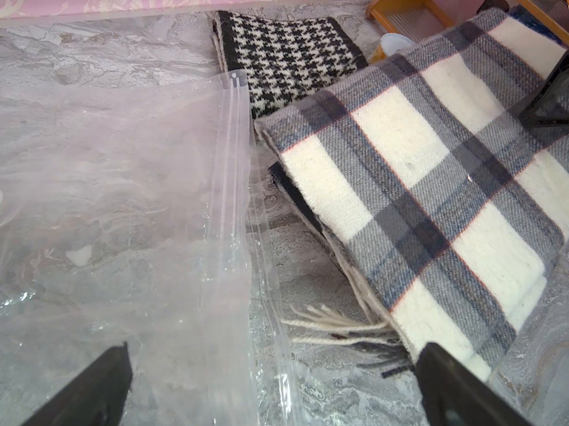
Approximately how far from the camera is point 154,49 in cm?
40.2

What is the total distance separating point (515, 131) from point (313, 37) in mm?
285

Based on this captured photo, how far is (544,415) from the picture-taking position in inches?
13.37

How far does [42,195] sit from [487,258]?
1.358ft

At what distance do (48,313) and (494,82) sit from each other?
0.498m

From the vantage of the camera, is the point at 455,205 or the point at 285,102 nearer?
the point at 455,205

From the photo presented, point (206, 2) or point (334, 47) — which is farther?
point (206, 2)

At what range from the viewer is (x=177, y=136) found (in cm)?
35.5

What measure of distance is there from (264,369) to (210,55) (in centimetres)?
38.8

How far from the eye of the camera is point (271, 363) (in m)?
0.286

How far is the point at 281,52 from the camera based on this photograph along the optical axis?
1.341 feet

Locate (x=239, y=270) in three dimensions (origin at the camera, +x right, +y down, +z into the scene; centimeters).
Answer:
(-4.7, 5.4, 31.1)

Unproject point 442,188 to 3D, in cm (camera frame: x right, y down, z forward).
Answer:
(14.4, -2.2, 28.1)

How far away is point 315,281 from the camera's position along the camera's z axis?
0.328 m

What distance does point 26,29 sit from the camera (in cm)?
35.8

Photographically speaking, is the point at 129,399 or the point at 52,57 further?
the point at 52,57

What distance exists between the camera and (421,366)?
0.100 meters
